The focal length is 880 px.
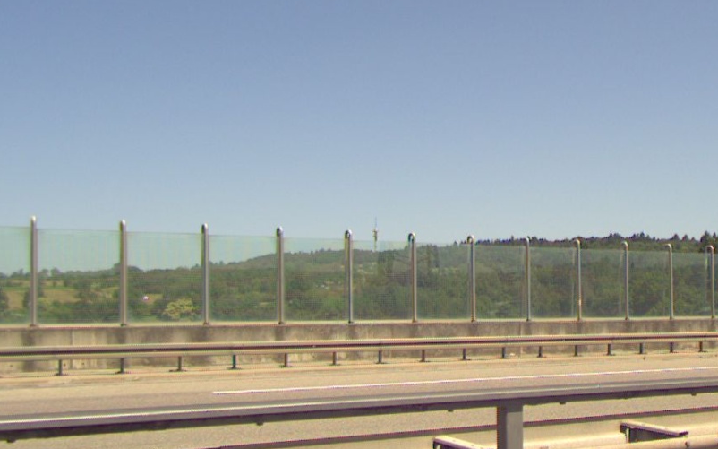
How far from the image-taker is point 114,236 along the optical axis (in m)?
22.8

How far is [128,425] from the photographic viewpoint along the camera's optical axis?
11025 millimetres

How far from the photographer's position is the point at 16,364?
21.4m

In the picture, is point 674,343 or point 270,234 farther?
point 674,343

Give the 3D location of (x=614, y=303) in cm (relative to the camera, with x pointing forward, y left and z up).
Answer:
(2915, -870, -257)

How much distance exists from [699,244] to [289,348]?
15709 millimetres

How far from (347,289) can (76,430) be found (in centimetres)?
1451

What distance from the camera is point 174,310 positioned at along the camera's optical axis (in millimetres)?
23216

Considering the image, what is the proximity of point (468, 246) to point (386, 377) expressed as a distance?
9379mm

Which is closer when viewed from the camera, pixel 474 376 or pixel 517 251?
pixel 474 376

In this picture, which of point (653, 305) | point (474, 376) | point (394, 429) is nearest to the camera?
point (394, 429)

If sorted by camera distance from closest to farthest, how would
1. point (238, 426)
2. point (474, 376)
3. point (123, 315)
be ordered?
point (238, 426)
point (474, 376)
point (123, 315)

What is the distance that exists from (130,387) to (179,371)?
419 centimetres

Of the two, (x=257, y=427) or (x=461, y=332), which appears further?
(x=461, y=332)

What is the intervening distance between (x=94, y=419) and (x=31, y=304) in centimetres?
1092

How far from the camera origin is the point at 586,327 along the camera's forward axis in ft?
87.5

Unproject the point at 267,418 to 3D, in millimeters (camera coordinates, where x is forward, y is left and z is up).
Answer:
(11482, 1153, -2395)

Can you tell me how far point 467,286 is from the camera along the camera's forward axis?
2649 centimetres

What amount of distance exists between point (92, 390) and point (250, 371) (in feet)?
16.7

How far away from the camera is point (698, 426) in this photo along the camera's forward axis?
214 inches

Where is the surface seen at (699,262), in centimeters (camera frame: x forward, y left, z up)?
(3072, -1236, -127)

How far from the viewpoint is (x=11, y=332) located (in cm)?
2159

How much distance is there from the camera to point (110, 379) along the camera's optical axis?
61.7ft
